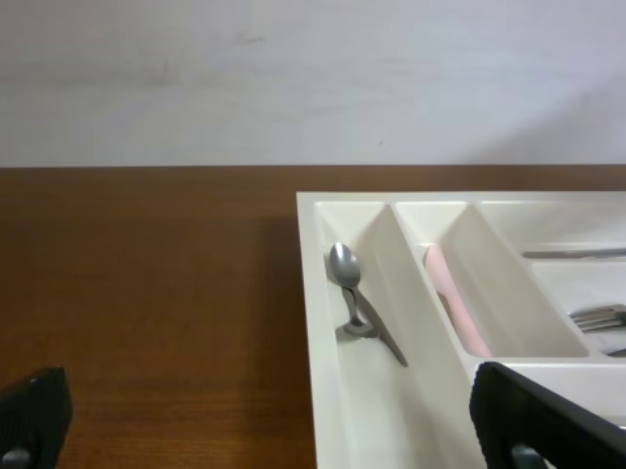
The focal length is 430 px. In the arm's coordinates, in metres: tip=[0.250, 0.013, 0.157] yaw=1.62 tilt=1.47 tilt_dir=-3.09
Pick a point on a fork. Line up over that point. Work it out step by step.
Fork: pixel (614, 316)
Spot straight below the gripper: below the image
Error right in the image ~ 0.265 m
Error up in the image ~ 0.184 m
Image right, in the arm's axes = (cos(yaw), sin(yaw)) = (cos(1.62), sin(1.62)) = (-0.049, 0.999)
Image up, in the arm's axes = (-sin(yaw), cos(yaw)) = (-0.999, -0.049)
Move = error right * image right + error up * image up = 0.265 * (-0.049, 0.999) + 0.184 * (-0.999, -0.049) = (-0.197, 0.256) m
Goal = tip + move = (0.250, 0.013) + (-0.197, 0.256) = (0.053, 0.269) m
Length of the move = sqrt((-0.197)**2 + 0.256**2) = 0.323 m
Lined up before moving (within 0.02 m)? 0.323 >= 0.02, so no
